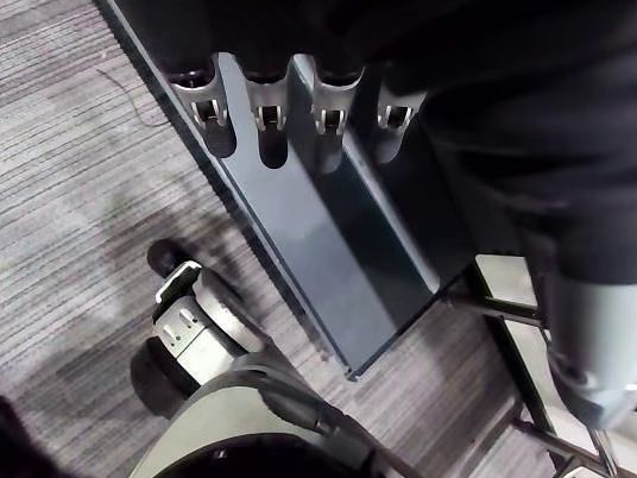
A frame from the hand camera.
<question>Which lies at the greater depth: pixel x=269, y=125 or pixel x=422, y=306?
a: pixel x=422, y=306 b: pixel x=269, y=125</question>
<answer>a</answer>
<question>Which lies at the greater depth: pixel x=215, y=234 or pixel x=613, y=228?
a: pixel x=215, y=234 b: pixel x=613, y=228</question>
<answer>a</answer>
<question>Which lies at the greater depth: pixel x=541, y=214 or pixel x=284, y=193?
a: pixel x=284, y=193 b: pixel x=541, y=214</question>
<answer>a</answer>
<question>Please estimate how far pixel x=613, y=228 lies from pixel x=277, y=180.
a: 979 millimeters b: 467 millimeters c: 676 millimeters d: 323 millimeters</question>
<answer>b</answer>
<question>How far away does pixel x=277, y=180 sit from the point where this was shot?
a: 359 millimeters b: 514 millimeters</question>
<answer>b</answer>
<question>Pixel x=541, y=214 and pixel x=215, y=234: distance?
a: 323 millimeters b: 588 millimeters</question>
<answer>b</answer>
